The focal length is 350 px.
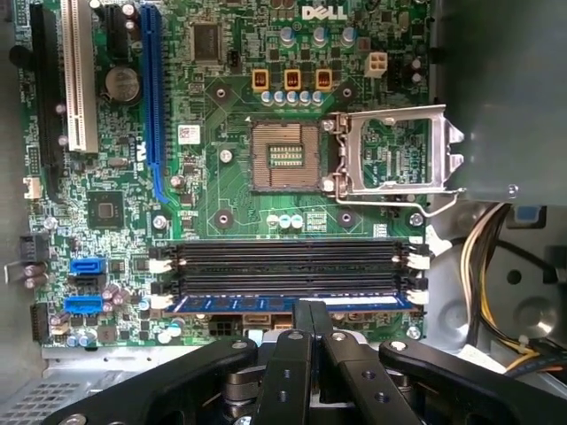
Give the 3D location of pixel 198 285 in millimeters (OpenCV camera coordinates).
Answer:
(-51, 41, 211)

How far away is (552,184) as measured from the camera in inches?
4.97

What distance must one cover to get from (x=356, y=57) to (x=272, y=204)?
10.0 cm

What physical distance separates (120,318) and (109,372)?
0.040 metres

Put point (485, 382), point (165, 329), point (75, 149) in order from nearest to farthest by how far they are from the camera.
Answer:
point (485, 382) < point (75, 149) < point (165, 329)

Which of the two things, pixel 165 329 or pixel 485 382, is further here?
pixel 165 329

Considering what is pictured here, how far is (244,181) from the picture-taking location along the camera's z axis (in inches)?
8.32

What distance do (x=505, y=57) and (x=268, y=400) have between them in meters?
0.166

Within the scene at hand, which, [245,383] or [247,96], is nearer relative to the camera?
[245,383]

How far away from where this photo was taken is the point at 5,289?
197mm

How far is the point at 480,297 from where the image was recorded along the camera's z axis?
219mm

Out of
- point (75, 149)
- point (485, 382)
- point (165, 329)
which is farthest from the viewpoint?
point (165, 329)

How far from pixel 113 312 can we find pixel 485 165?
226 millimetres

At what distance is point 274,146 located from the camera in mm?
209

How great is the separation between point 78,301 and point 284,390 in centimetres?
18.1

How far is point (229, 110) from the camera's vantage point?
8.15 inches

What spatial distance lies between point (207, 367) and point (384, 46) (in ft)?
0.642

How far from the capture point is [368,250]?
21.1 cm

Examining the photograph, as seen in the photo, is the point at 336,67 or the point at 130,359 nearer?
the point at 336,67

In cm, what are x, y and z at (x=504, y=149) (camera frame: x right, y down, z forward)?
(9.7, -3.0, 15.2)

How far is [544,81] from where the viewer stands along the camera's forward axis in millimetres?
129

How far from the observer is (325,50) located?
0.671 feet

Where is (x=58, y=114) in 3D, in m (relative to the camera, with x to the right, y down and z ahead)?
(-0.130, -0.059, 0.200)
